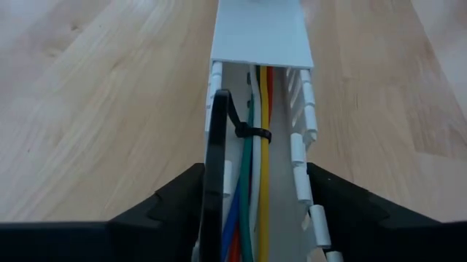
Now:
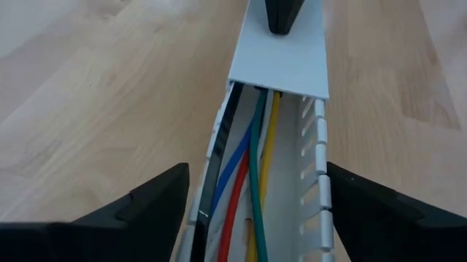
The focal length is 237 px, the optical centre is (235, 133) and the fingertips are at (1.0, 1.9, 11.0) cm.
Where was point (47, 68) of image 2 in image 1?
out of view
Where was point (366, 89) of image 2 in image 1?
[369, 118]
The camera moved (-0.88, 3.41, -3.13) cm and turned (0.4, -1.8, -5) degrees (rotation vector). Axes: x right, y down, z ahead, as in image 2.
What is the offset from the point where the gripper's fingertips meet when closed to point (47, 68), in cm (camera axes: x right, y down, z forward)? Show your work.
Same point in image 1: out of view, so can't triangulate
Depth ≈ 16.9 cm
Right of the camera = (x - centre x) * depth / focal length = (47 - 235) * 16.9 / 237 = -13.4 cm
Down from the camera = (y - centre y) * depth / focal length = (68 - 133) * 16.9 / 237 = -4.6 cm
From the fingertips = (right, down, depth) - fingertips = (-13.4, -4.6, 16.9) - (1.0, 1.9, 11.0) = (-14.4, -6.5, 5.9) cm
Between the fingers? no
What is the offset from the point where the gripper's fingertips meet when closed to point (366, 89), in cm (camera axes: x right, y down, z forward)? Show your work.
Same point in image 1: (369, 118)
Lens distortion: small
Corrected for the turn = (369, 118) rotated by (-0.4, 1.8, 5) degrees = (380, 132)
Shift in y = 132 - 89 = 43 px
Pixels from centre = 132 - 133 = -1 px
Depth = (focal length * move down - pixels from centre * move ahead) / shift = (237 * 3.41 - (-1) * (-3.13)) / 43 = (808.17 - 3.13) / 43 = 805.04 / 43 = 18.7 cm
Right of the camera ≈ 10.5 cm
Down from the camera ≈ -3.5 cm
From the fingertips = (right, down, depth) - fingertips = (10.5, -3.5, 18.7) - (1.0, 1.9, 11.0) = (9.5, -5.4, 7.7) cm
Between the fingers? no
